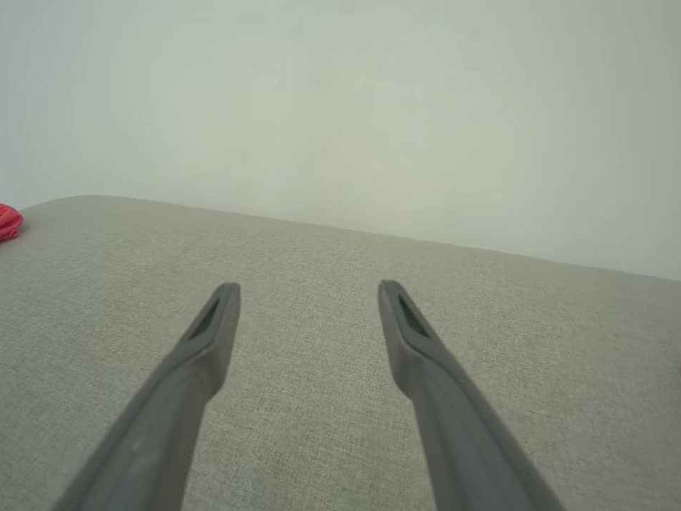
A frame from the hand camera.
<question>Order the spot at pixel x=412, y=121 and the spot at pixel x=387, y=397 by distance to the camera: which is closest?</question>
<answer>The spot at pixel x=387, y=397.</answer>
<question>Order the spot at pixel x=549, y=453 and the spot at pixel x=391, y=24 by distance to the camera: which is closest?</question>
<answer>The spot at pixel x=549, y=453.</answer>
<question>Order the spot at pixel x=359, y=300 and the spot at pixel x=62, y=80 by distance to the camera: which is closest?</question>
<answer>The spot at pixel x=359, y=300.</answer>
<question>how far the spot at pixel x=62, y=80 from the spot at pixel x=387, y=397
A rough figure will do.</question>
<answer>0.86m.</answer>
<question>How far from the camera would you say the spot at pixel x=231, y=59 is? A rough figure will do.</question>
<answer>0.57m.</answer>
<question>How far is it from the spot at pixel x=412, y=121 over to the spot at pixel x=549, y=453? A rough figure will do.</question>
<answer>0.46m.</answer>
